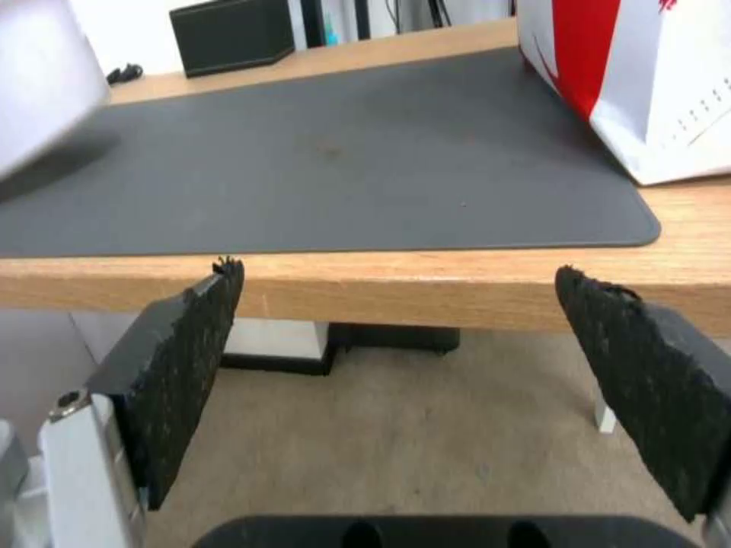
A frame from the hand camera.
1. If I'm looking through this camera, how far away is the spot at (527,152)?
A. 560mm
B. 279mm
B
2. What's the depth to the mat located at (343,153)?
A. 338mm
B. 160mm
A
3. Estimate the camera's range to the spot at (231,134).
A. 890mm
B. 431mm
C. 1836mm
B
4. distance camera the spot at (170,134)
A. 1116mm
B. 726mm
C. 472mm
C
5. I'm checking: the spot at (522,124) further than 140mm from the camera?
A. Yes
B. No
A
